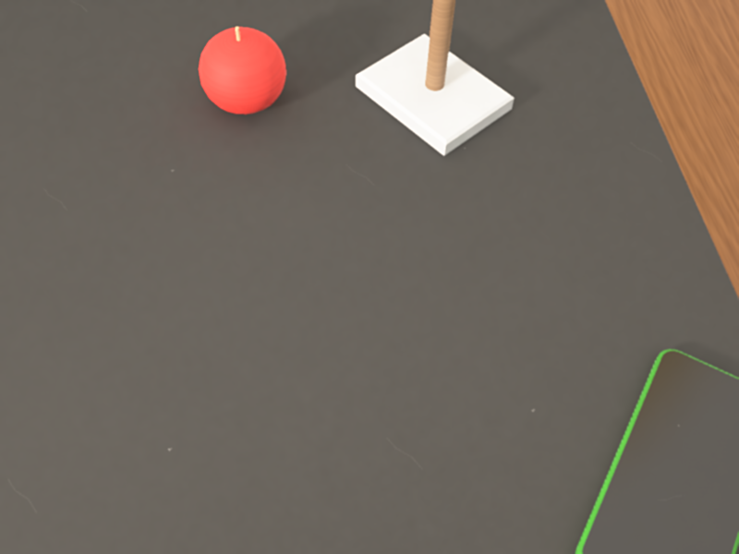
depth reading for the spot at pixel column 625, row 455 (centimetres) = 46.4
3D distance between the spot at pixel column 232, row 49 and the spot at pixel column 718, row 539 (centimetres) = 42.8
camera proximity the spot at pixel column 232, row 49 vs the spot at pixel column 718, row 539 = spot at pixel column 718, row 539
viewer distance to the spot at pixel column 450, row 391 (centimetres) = 49.3
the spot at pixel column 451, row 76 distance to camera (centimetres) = 62.5
